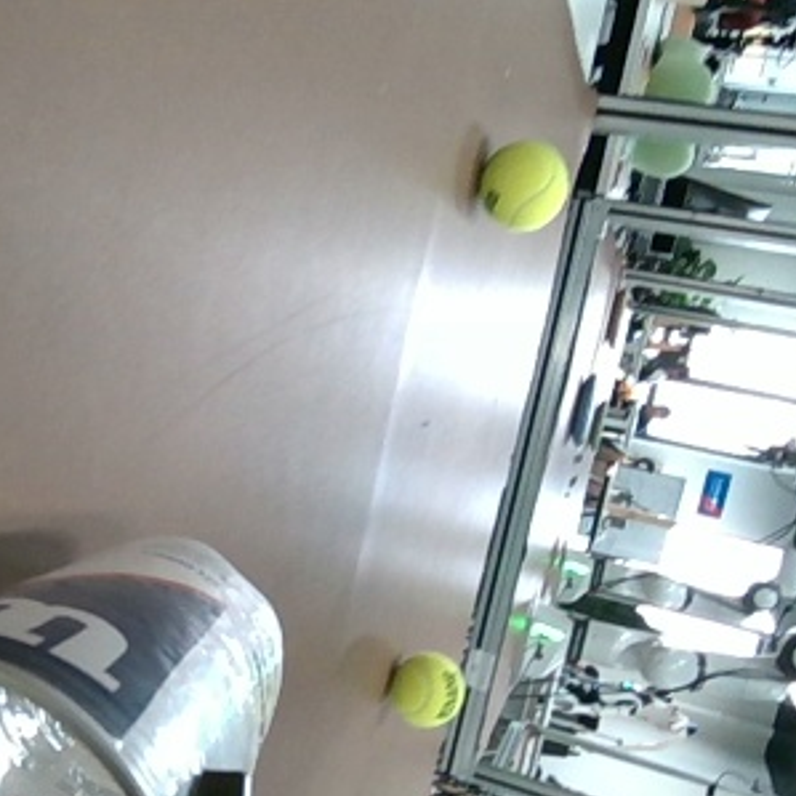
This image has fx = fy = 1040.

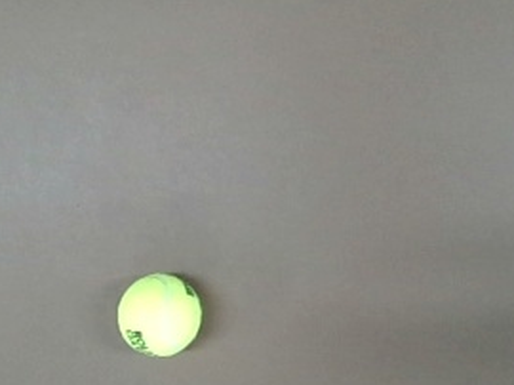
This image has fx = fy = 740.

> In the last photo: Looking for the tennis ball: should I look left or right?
Left.
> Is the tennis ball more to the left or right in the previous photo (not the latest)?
Right.
